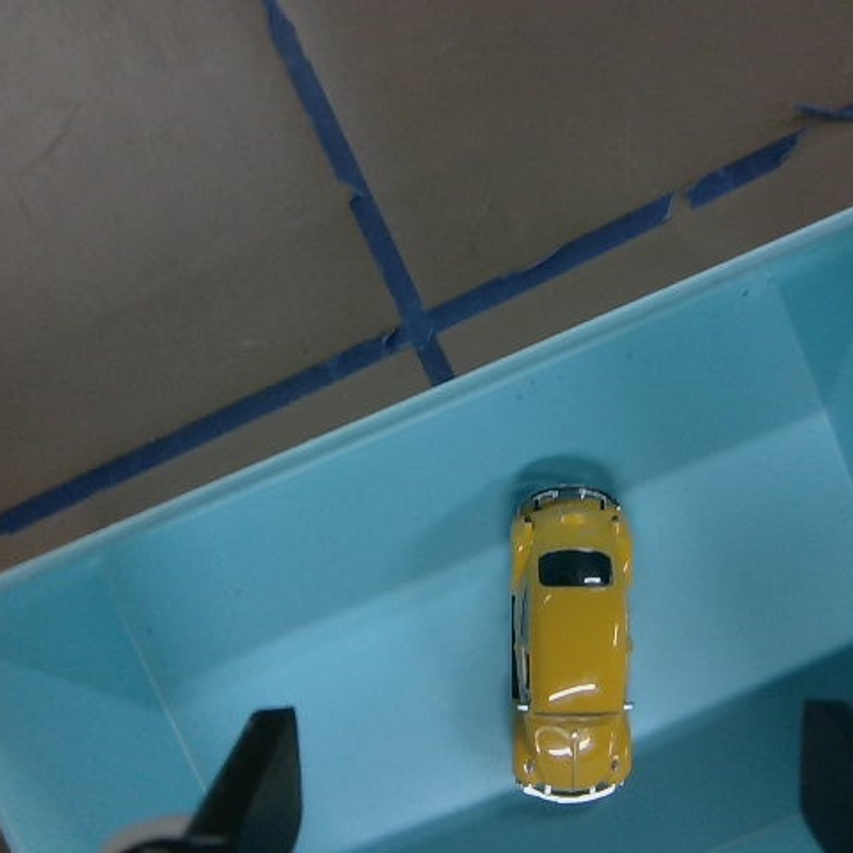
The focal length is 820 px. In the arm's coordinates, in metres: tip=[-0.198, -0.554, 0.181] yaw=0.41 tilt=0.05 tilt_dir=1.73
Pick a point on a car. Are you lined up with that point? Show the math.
Car: pixel (573, 573)
Spot straight below the gripper: (511, 561)
Error right in the picture ≈ 0.023 m
Error up in the picture ≈ -0.002 m
Picture right, in the arm's axes = (cos(yaw), sin(yaw)) = (cos(0.41), sin(0.41)) = (0.917, 0.399)
Picture up, in the arm's axes = (-sin(yaw), cos(yaw)) = (-0.399, 0.917)
Move = error right × picture right + error up × picture up = 0.023 × (0.917, 0.399) + (-0.002) × (-0.399, 0.917) = (0.022, 0.007) m
Target = tip + move = (-0.198, -0.554) + (0.022, 0.007) = (-0.176, -0.547) m
Distance to move = √(0.022² + 0.007²) = 0.023 m
Lined up (within 0.02 m)? 0.023 ≥ 0.02, so no
